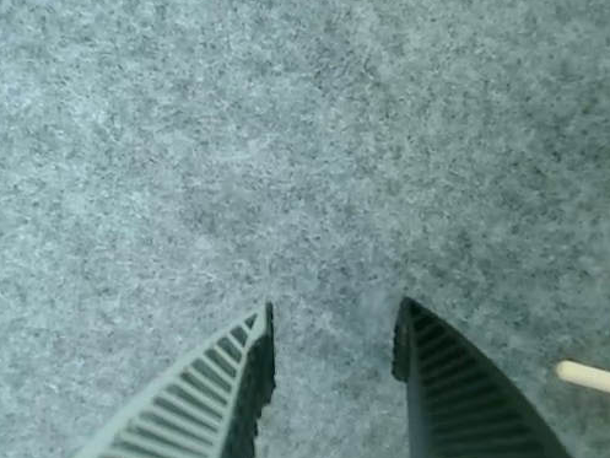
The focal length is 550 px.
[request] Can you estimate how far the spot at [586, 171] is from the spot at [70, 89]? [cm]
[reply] Approximately 14.7 cm.
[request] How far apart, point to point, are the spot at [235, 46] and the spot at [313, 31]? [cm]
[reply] Approximately 2.2 cm.
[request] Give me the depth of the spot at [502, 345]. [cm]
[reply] Approximately 15.8 cm.
